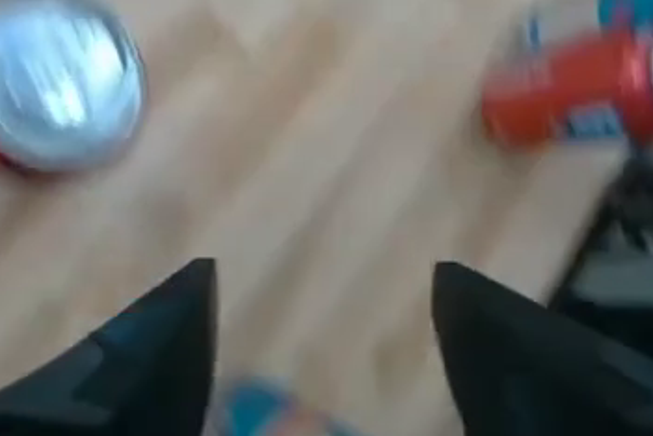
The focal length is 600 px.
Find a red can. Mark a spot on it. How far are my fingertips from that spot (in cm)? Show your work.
Where the fingertips would meet: at (327, 286), depth: about 11.0 cm
Red can: at (627, 82), depth: about 31.4 cm
Ahead = object depth - fingertip depth = 31.4 - 11.0 = 20.4 cm
Right of the fingertips: about 17.7 cm
Down from the fingertips: about -7.0 cm
Distance = sqrt(ahead^2 + right^2 + down^2) = sqrt(20.4^2 + 17.7^2 + (-7.0)^2) = 27.9 cm
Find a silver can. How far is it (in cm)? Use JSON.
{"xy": [45, 60], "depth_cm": 17.9}
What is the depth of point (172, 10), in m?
0.321
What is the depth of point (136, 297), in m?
0.311
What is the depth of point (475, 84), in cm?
41.1
